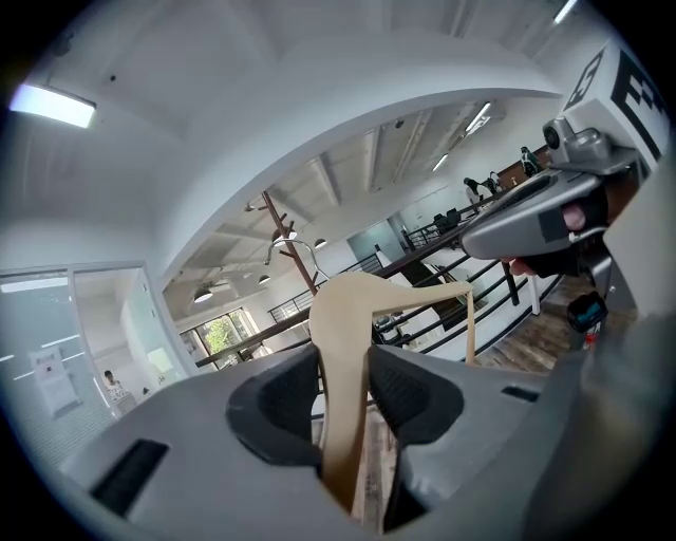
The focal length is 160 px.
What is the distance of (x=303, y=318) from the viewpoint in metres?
1.229

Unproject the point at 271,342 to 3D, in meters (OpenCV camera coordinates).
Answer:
(-2.592, 2.891, 5.555)

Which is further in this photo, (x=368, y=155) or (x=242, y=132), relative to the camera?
(x=368, y=155)

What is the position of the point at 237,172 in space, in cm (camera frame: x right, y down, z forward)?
(-91.7, -85.8, 116.5)

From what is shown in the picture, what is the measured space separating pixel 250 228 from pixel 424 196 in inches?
253.79

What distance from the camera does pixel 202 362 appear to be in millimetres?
1465

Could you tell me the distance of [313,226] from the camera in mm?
6309

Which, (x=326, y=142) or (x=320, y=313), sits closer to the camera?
(x=320, y=313)

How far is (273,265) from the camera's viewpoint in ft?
20.431

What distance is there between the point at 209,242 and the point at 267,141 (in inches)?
142.63

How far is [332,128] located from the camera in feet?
3.408

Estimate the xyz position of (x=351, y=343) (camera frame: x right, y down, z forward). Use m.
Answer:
(0.009, 0.055, 0.110)

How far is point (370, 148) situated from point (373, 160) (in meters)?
0.549

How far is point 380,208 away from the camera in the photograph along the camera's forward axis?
5.984 m

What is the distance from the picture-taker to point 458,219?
3863 millimetres

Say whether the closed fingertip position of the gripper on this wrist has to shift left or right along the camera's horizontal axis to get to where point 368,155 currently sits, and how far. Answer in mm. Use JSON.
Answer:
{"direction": "right", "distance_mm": 830}

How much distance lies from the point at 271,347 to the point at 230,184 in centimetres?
603.1

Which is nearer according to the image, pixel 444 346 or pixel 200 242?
pixel 444 346

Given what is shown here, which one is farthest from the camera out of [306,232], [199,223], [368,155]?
[306,232]

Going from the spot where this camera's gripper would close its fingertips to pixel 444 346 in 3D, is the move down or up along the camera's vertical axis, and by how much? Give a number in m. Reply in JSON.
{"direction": "down", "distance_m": 0.586}

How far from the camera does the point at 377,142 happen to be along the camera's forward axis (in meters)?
3.438

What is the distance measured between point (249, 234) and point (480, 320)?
17.433 ft

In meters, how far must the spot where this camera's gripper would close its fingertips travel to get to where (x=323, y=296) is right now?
0.040

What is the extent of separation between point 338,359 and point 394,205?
6698 millimetres

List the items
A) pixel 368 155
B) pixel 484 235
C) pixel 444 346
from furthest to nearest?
pixel 368 155
pixel 444 346
pixel 484 235

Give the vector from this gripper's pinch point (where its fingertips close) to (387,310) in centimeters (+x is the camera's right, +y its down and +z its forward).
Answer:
(3.4, -1.7, 2.3)

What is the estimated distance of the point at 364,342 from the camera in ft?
0.365
